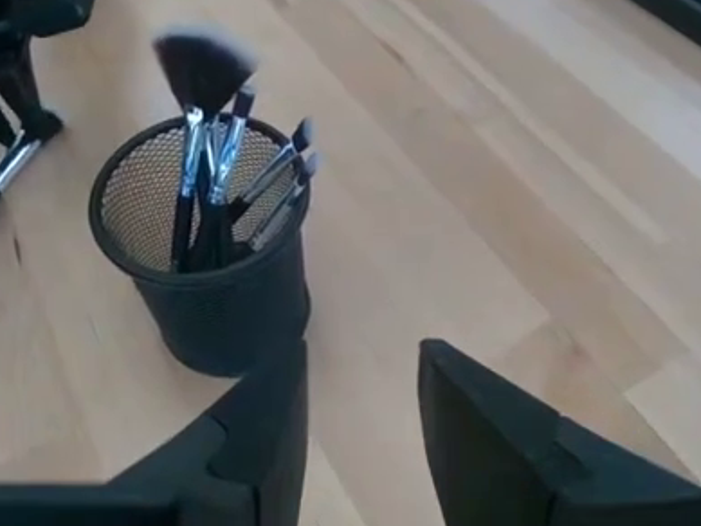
> Depth check: is the spot at (575,384) in front of the cup from the camera's point of view?
no
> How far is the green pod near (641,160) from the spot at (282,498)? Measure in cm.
I don't see any green pod in this image.
> Straight-line distance, the spot at (456,395) to the spot at (33,206)? Measure in cm.
36.4 cm
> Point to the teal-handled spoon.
I can't see the teal-handled spoon here.
